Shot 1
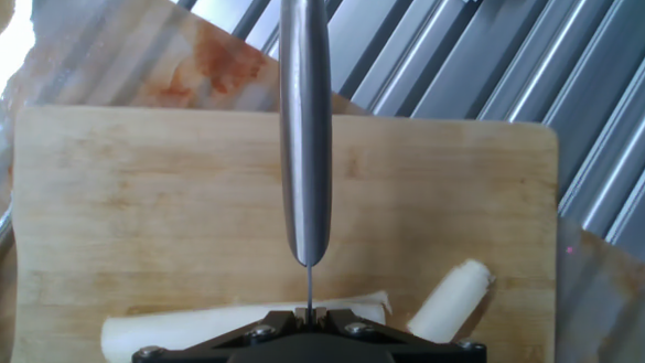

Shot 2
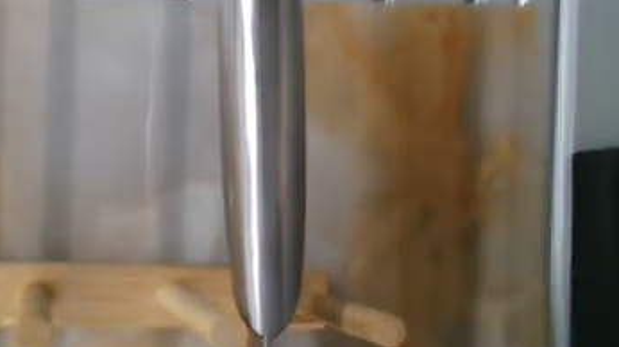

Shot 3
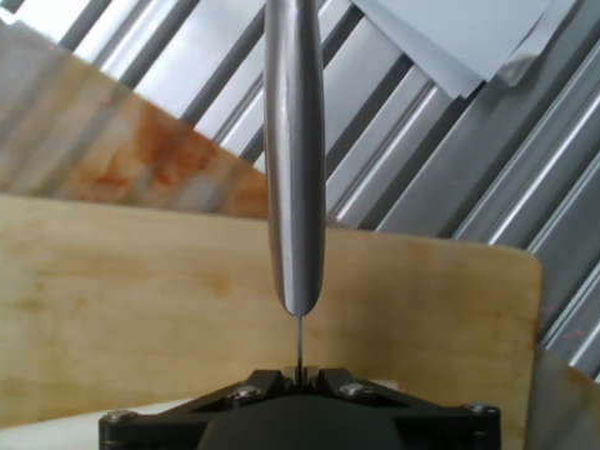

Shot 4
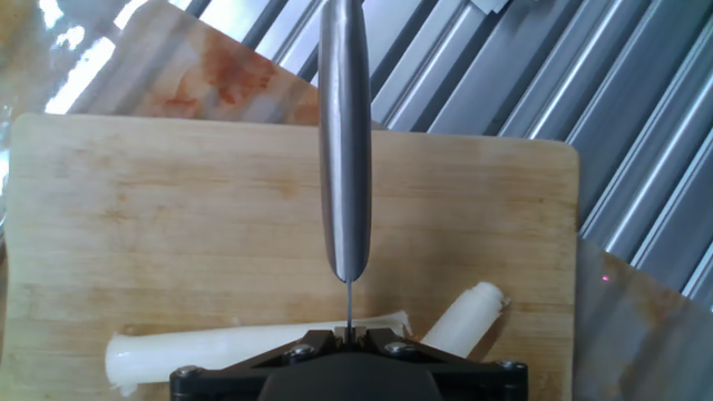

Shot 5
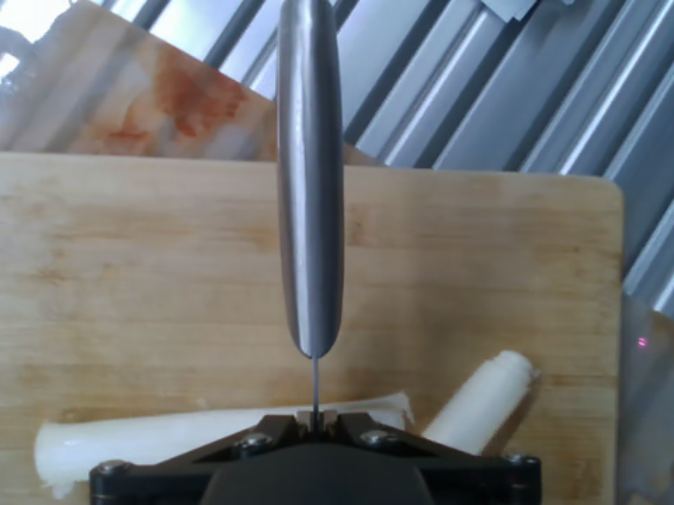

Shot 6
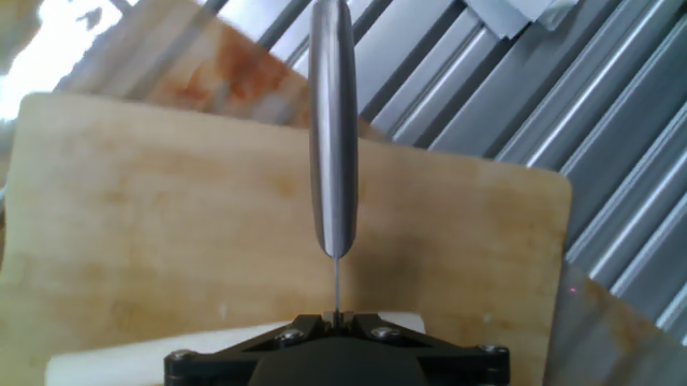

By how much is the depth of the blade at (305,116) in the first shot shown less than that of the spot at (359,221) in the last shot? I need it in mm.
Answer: 141 millimeters.
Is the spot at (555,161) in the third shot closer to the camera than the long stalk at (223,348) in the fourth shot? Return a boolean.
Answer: False
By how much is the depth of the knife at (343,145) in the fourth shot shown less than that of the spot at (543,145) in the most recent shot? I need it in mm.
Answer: 167 millimeters.
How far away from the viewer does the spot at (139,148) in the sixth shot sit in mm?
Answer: 287 millimeters.
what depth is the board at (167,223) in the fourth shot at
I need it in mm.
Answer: 291 millimeters.
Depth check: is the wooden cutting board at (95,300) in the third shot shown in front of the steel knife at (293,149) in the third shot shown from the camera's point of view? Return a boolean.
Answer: False
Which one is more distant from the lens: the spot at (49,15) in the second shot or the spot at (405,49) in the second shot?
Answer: The spot at (405,49) in the second shot.
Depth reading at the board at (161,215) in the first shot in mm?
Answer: 300 millimeters.
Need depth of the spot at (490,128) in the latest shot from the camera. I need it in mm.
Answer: 321 millimeters.
